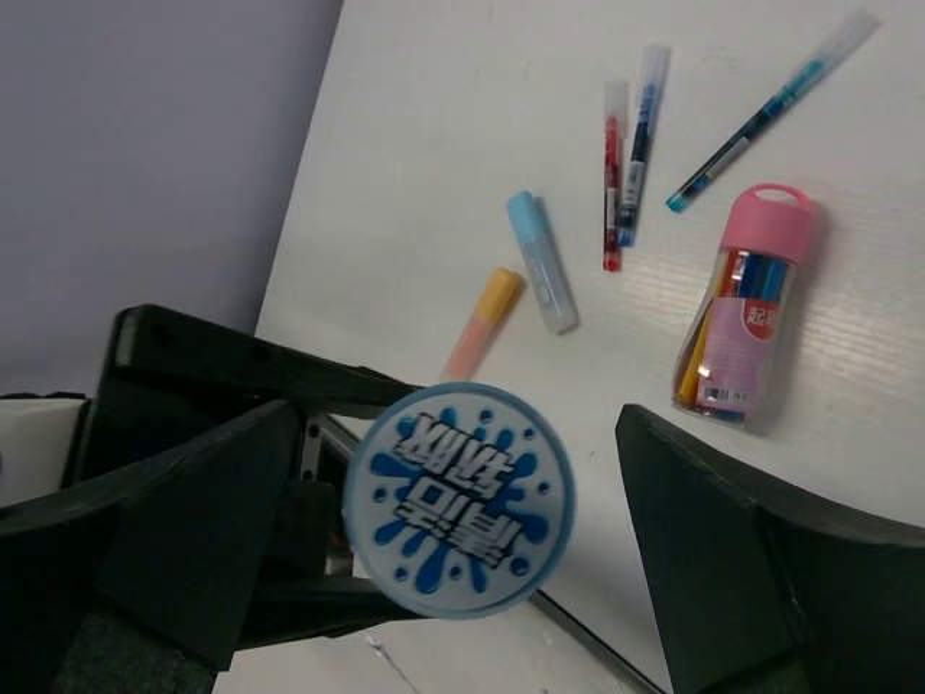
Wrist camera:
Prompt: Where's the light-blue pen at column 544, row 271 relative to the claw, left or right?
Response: right

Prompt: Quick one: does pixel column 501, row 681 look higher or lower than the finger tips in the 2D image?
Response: lower

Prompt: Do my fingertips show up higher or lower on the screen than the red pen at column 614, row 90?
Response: lower

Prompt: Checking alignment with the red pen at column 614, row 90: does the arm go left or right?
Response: right

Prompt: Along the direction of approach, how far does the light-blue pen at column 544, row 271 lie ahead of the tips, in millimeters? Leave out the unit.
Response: 236

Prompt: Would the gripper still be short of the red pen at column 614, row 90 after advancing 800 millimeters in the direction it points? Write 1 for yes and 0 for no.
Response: 0

